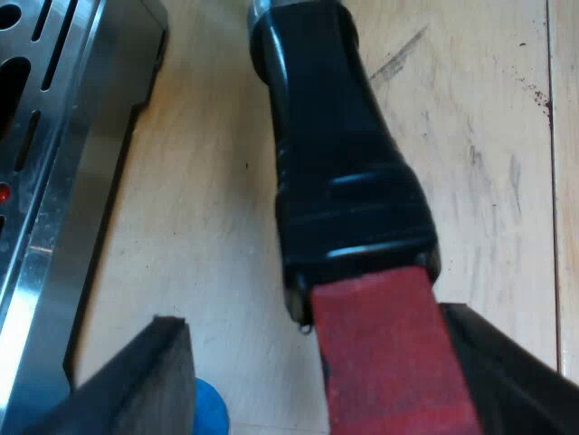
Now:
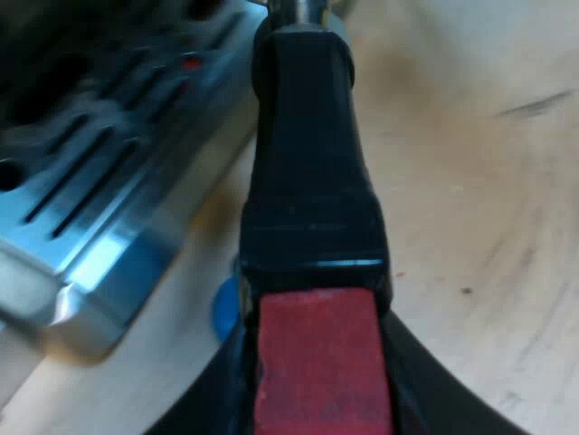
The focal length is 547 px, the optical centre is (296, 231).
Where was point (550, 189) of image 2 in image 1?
[432, 153]
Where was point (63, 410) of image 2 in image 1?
out of view
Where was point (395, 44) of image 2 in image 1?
[224, 57]
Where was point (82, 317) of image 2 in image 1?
out of view
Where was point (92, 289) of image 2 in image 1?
out of view
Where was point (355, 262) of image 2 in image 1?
moved
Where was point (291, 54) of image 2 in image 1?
moved
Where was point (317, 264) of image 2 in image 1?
moved
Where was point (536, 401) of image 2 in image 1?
hidden
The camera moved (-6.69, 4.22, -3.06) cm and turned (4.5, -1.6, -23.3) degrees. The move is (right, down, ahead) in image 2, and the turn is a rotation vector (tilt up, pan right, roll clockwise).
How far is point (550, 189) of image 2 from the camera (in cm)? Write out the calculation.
Same point in image 1: (432, 153)
Lens distortion: small
Without the rotation = (432, 153) rotated by (-4.5, 1.6, 23.3) degrees = (459, 258)
Disparity in x = 459 - 550 = -91 px
Pixels from centre = 459 - 296 = 163 px
Depth = (focal length · move right - pixels from centre · move ahead) / disparity = (547 · (-6.69) - 163 · (-3.06)) / (-91) = (-3659.43 - (-498.78)) / (-91) = -3160.65 / (-91) = 34.7 cm
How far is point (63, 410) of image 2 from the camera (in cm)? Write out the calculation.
Same point in image 1: out of view, so can't triangulate
Estimated depth ≈ 27.1 cm
